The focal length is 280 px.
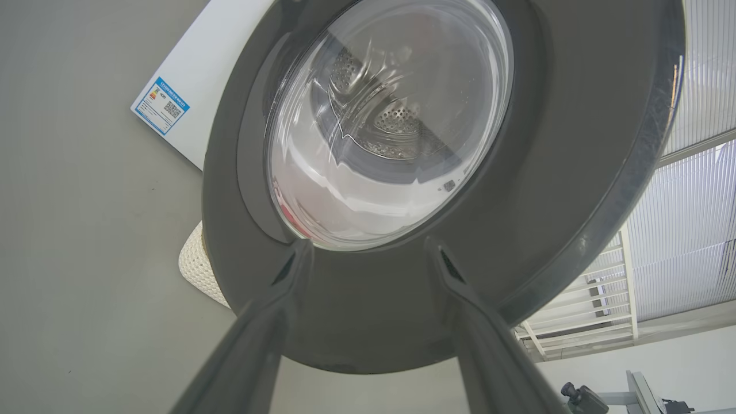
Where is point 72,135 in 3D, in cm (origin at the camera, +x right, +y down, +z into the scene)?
(-54.7, -15.4, 48.7)

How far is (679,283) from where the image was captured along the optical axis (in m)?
1.95

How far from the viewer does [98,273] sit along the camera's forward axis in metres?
0.45

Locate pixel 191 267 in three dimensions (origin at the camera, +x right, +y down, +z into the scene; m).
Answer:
(-0.326, 0.089, 0.506)

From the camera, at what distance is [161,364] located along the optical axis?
0.47m

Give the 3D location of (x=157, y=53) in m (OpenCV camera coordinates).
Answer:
(-0.555, -0.436, 0.706)

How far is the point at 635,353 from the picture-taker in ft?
7.20

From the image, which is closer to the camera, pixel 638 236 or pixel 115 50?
pixel 115 50

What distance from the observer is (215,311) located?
589 mm

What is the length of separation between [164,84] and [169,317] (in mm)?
447

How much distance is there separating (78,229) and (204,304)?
25.3cm

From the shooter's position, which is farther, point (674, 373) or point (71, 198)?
point (674, 373)

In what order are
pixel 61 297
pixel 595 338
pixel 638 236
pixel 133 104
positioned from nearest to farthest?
pixel 61 297, pixel 133 104, pixel 638 236, pixel 595 338

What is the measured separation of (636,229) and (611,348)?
1330 mm

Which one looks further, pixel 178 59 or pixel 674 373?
pixel 674 373

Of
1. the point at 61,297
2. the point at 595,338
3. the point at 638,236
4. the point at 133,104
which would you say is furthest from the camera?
the point at 595,338

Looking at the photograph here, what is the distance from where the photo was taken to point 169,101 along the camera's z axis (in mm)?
549

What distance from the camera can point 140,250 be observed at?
515 mm

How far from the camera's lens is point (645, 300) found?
2.12 meters

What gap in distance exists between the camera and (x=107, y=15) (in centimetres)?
62.1

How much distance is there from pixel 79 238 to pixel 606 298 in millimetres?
2855

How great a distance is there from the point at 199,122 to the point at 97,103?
0.689ft

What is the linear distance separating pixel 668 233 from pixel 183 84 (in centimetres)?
257.3
